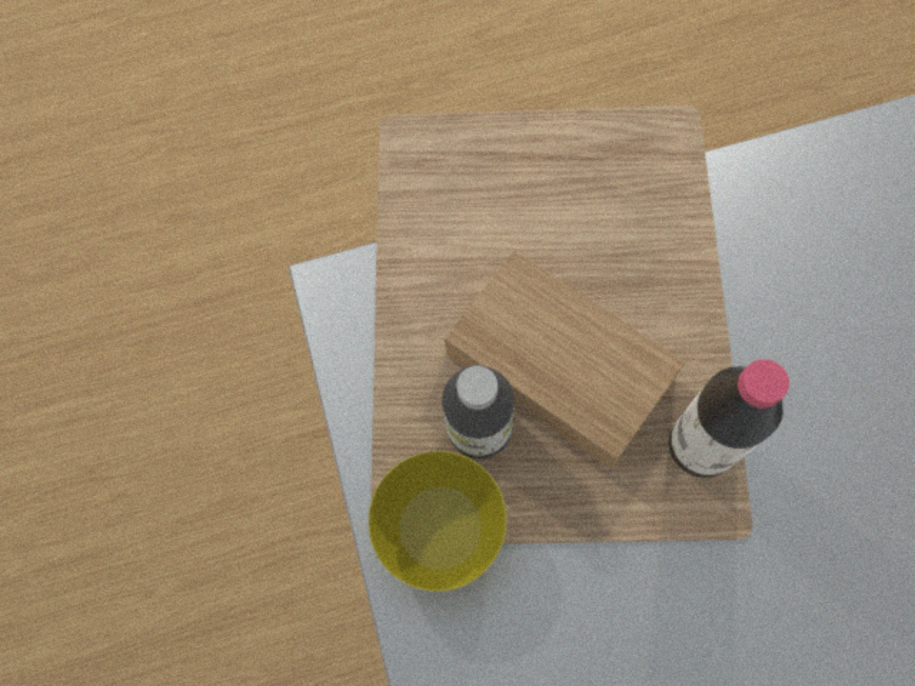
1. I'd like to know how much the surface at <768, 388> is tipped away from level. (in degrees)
0°
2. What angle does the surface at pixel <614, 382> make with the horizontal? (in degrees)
0°
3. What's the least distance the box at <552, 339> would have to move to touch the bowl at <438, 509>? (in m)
0.072 metres
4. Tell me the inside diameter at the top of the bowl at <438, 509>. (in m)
0.107 metres
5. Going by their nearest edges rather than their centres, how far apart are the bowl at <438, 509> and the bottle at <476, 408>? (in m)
0.011 metres
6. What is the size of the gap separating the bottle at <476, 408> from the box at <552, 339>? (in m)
0.008 metres
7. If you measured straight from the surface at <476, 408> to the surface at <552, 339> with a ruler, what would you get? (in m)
0.126 metres
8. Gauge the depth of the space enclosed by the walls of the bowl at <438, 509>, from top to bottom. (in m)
0.048 metres
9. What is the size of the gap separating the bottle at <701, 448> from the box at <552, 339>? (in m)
0.022 metres
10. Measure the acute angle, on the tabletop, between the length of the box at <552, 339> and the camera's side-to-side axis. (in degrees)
37°
